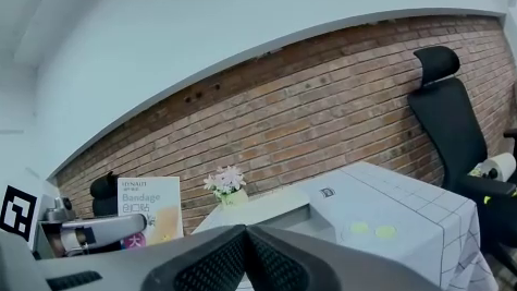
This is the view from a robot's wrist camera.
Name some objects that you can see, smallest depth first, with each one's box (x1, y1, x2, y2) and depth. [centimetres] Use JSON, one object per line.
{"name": "flower pot", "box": [221, 189, 248, 208], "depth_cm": 74.6}
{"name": "black office chair", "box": [90, 172, 118, 218], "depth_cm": 97.2}

